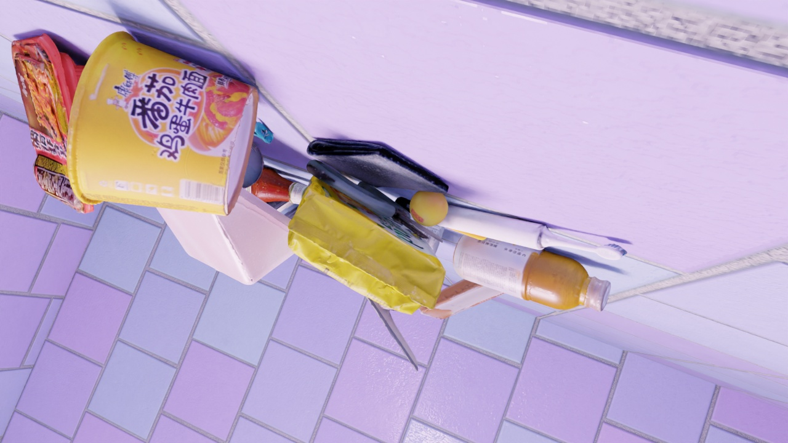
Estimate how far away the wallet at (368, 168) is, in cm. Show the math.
Edge pixels: (314, 139), (446, 192)
Physical span across the line of sight ≈ 14.0 cm
Span in pixels = √((446 − 314)² + (192 − 139)²) = 142 px
Focal length ≈ 560 px
Distance from the camera = focal length × physical span / span in pixels = 560 × 14.0 / 142 = 55.2 cm
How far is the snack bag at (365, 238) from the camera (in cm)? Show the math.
Edge pixels: (295, 211), (439, 293)
Physical span across the line of sight ≈ 18.3 cm
Span in pixels = √((439 − 295)² + (293 − 211)²) = 166 px
Distance from the camera = focal length × physical span / span in pixels = 560 × 18.3 / 166 = 61.7 cm
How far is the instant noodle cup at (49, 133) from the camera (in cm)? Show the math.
Edge pixels: (44, 34), (78, 212)
Physical span across the line of sight ≈ 20.5 cm
Span in pixels = √((78 − 44)² + (212 − 34)²) = 181 px
Distance from the camera = focal length × physical span / span in pixels = 560 × 20.5 / 181 = 63.4 cm
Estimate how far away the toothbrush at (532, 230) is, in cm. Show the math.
Edge pixels: (446, 215), (622, 255)
Physical span across the line of sight ≈ 18.5 cm
Span in pixels = √((622 − 446)² + (255 − 215)²) = 180 px
Distance from the camera = focal length × physical span / span in pixels = 560 × 18.5 / 180 = 57.6 cm
